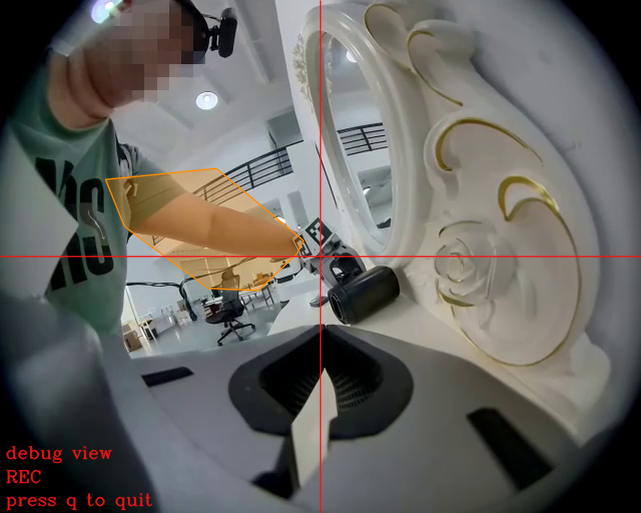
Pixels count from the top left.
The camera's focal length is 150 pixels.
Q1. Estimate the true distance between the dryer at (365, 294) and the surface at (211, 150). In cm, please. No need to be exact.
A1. 545 centimeters

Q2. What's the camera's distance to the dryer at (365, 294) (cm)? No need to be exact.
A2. 26 centimeters

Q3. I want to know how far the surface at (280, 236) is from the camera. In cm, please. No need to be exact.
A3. 39 centimeters

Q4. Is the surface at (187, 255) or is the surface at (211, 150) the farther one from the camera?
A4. the surface at (187, 255)

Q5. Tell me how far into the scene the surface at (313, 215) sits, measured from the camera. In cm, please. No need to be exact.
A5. 119 centimeters

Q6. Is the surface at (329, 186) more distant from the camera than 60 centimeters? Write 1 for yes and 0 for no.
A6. 1

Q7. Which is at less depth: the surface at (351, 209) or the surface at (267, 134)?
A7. the surface at (351, 209)

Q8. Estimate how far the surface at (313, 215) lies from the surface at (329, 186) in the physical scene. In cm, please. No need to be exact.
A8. 27 centimeters

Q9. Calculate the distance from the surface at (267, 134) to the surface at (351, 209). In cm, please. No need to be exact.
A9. 432 centimeters

